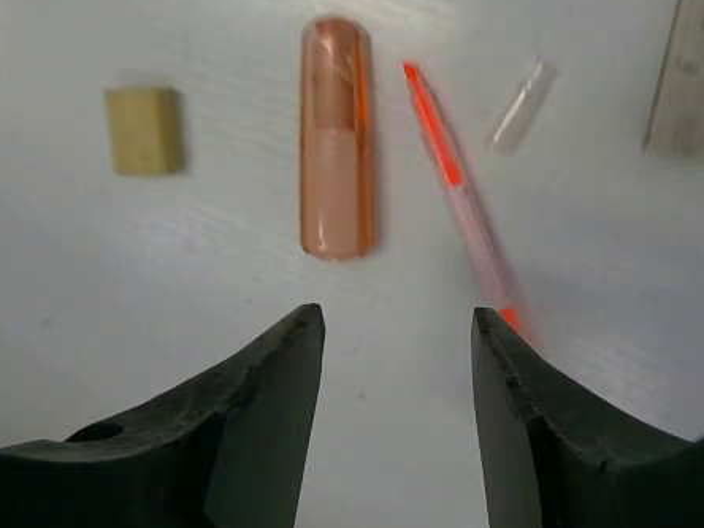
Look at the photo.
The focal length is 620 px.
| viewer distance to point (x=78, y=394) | 0.299 m |
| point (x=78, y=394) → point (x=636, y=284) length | 0.247 m |
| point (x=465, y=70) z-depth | 0.209 m |
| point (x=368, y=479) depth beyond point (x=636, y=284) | 0.057 m |
